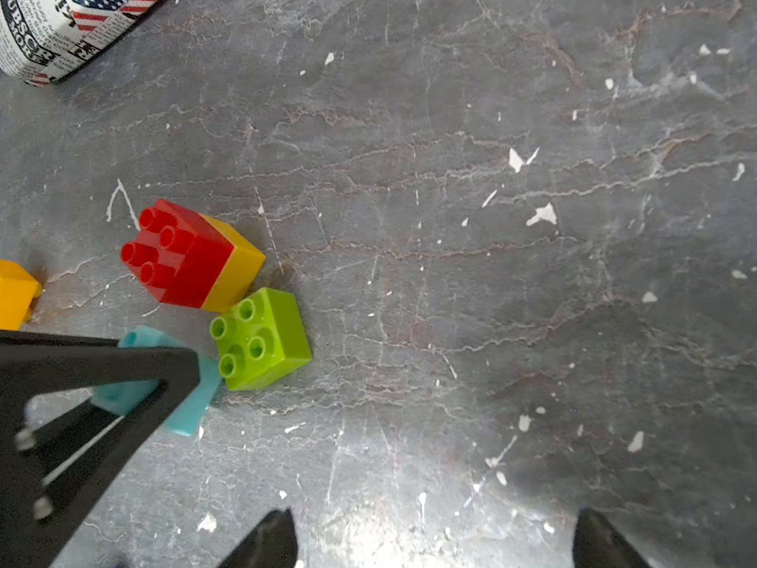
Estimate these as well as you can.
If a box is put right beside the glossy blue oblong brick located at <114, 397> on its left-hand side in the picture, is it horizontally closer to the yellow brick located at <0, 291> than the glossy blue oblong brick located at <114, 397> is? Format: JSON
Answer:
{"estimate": "yes"}
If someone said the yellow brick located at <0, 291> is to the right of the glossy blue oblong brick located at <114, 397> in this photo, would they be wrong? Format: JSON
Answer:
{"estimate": "yes"}
